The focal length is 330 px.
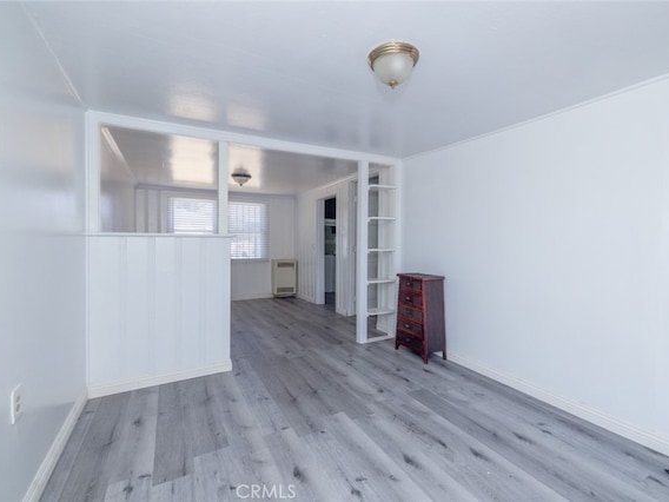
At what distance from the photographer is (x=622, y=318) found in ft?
6.60

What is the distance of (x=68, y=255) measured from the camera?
2102 millimetres

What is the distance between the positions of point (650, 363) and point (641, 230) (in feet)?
2.64

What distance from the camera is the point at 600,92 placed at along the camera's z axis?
2034 millimetres

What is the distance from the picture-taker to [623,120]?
79.0 inches

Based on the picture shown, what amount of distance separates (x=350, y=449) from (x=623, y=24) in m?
2.52

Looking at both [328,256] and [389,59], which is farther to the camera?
[328,256]

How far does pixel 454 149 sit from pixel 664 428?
2.61 meters

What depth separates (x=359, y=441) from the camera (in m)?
1.97

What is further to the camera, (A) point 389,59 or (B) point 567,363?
(B) point 567,363

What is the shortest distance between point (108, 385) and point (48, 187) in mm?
1625

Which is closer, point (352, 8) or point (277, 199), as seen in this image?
point (352, 8)

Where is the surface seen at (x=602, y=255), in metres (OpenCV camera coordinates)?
(1.80, 0.03, 2.12)

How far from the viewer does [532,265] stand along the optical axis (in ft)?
8.36

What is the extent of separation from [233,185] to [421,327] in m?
4.14

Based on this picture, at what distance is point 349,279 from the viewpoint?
17.0 ft

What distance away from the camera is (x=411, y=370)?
3.02 meters

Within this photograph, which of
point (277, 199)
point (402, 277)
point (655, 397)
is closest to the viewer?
point (655, 397)

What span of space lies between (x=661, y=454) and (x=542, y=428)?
595 millimetres

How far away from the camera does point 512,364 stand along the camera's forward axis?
2690mm

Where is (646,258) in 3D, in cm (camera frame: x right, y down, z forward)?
(190, 5, 191)

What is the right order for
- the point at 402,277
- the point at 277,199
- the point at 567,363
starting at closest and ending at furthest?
1. the point at 567,363
2. the point at 402,277
3. the point at 277,199

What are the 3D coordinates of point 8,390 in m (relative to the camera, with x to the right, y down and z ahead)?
(-1.24, 0.53, 1.29)
